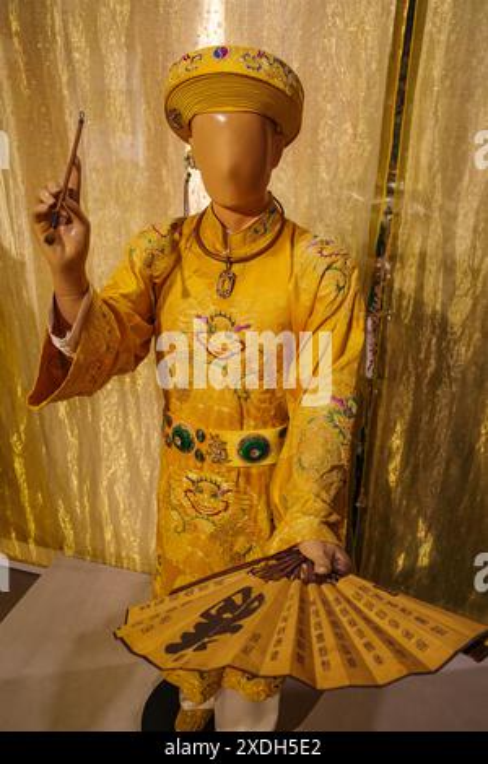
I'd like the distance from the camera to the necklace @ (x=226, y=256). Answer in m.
The necklace @ (x=226, y=256) sits 1.728 metres from the camera.
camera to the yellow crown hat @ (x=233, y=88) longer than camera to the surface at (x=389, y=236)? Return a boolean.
False
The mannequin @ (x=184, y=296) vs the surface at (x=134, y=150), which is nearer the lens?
Between the mannequin @ (x=184, y=296) and the surface at (x=134, y=150), the one closer to the camera is the mannequin @ (x=184, y=296).
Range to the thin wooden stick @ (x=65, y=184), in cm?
Seen from the camera, the thin wooden stick @ (x=65, y=184) lies at a depth of 158.6 centimetres.
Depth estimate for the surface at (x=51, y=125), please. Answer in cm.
From the lens, the surface at (x=51, y=125) is about 226.9 centimetres away.
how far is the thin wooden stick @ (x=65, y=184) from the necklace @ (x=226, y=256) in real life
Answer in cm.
Measured point to point, the necklace @ (x=226, y=256) and the thin wooden stick @ (x=65, y=184) are 34.5 centimetres apart.
